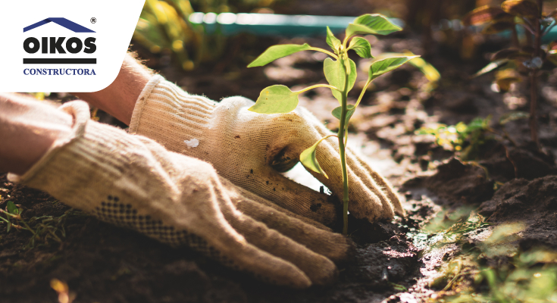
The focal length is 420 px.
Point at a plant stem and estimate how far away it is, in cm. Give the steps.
Pixel: (344, 154)
Edge pixels: (344, 53), (345, 235)
Apparent span = sqrt((345 - 344)^2 + (235 - 53)^2) = 182 px
Physical span: about 14.0 cm
Depth = focal length * physical span / apparent span = 420 * 14.0 / 182 = 32.3 cm
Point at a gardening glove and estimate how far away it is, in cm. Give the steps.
Pixel: (181, 204)
Edge pixels: (51, 149), (336, 267)
Apparent span = sqrt((336 - 51)^2 + (267 - 149)^2) = 308 px
Physical span: about 22.6 cm
Depth = focal length * physical span / apparent span = 420 * 22.6 / 308 = 30.8 cm
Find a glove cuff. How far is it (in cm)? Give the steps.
Pixel: (80, 161)
Edge pixels: (47, 192), (121, 129)
Apparent span = sqrt((121 - 47)^2 + (192 - 129)^2) = 97 px
Physical span: about 7.0 cm
Depth = focal length * physical span / apparent span = 420 * 7.0 / 97 = 30.3 cm
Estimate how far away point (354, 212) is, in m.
0.389
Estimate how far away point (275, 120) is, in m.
0.402
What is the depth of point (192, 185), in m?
0.319
